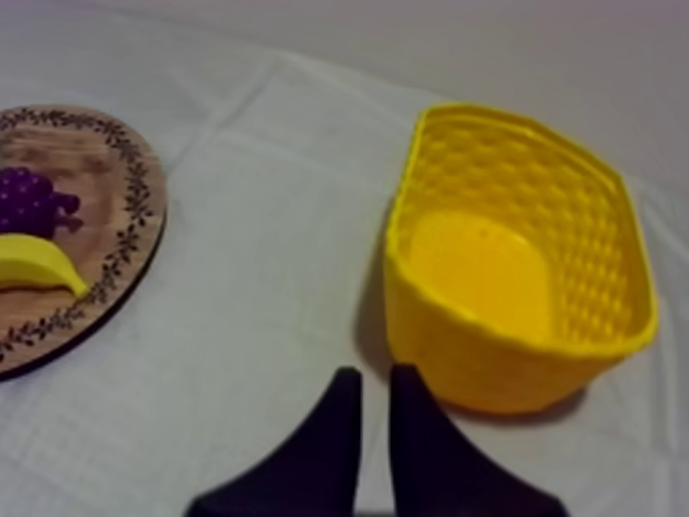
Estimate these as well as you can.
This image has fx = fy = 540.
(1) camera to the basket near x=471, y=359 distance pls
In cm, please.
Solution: 28
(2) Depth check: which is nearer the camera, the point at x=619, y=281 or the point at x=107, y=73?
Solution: point at x=619, y=281
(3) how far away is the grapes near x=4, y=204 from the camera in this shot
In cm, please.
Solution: 33
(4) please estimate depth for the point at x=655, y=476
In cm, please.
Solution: 32
